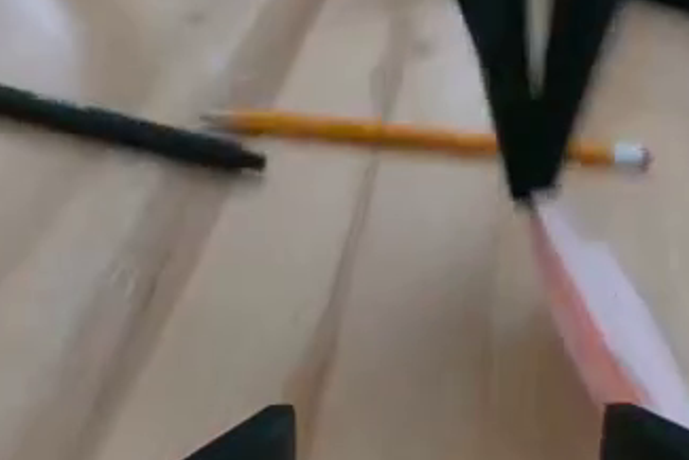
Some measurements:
- Imagine arms parked at each side of the frame. Which arm, left or right, would need to stretch less to reach the black pen seen at (62, 111)? Return JSON.
- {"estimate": "left"}
- Suppose the orange pencil seen at (408, 136) slid a tiny bit right within the picture. Would its on-screen distance from the black pen seen at (62, 111) grow? Return JSON.
- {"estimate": "yes"}
